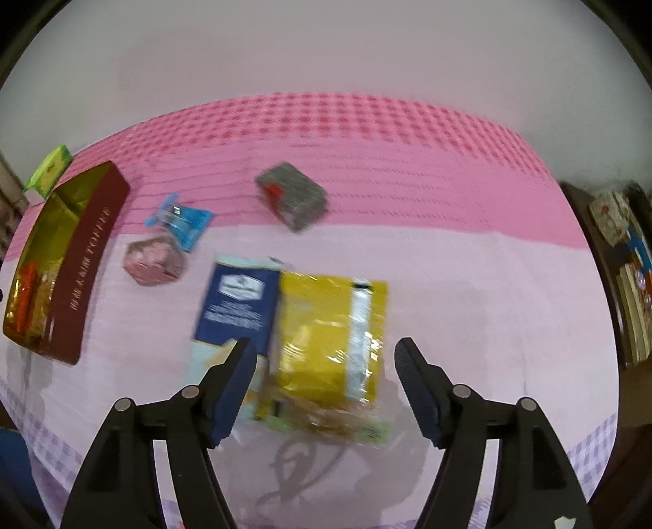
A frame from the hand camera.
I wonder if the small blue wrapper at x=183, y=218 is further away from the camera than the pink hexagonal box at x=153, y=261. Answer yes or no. yes
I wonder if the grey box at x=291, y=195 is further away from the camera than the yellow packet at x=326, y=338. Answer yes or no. yes
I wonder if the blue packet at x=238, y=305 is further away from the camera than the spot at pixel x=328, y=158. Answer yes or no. no
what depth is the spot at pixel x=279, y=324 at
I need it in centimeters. 15.7 centimeters
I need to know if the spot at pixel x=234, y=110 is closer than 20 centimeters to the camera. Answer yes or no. no
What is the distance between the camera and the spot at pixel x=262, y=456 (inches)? 5.1 inches
